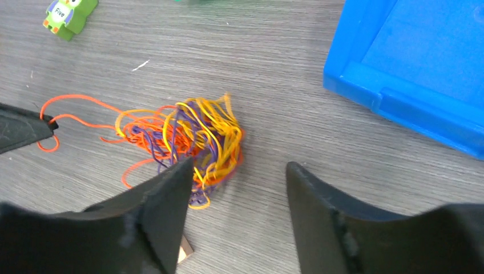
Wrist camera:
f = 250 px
To blur out the small green owl block at pixel [68, 11] for privacy, which half of the image should I blur, right or left? Left.
If this photo were flipped top-to-bottom, on which side of centre would the blue bin at pixel [404, 65] be: right or left? Right.
